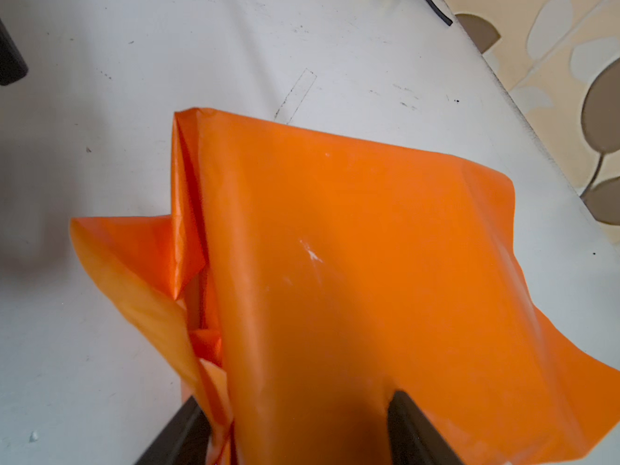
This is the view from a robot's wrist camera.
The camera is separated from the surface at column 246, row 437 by 91 millimetres.
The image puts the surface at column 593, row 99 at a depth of 459 millimetres.
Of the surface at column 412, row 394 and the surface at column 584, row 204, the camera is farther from the surface at column 584, row 204.
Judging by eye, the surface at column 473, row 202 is 204 millimetres from the camera.
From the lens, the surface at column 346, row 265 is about 132 millimetres away.
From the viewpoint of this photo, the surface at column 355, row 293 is 128 millimetres away.
